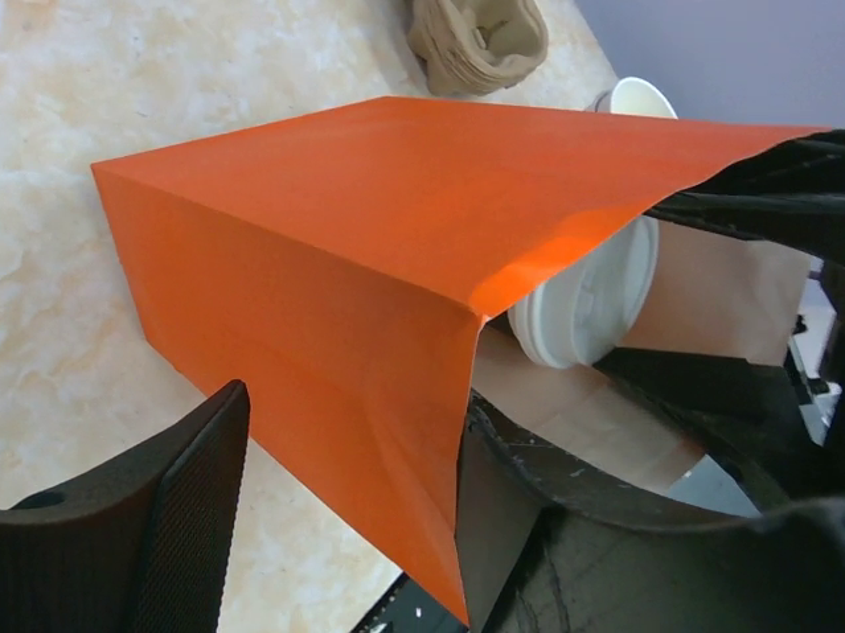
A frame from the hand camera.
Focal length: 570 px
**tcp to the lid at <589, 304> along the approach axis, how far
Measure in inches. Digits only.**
3.3

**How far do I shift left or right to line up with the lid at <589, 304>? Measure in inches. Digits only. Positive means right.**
+4.2

